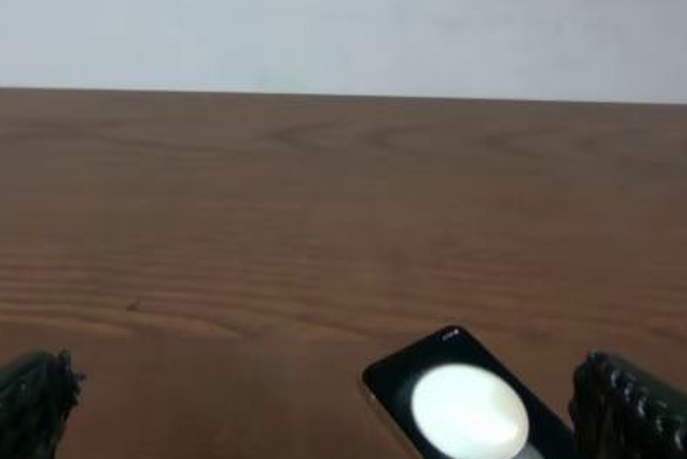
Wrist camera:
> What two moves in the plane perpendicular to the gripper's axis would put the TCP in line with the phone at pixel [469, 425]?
right 6.9cm / down 14.7cm
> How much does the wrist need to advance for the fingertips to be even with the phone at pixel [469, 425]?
11.8cm
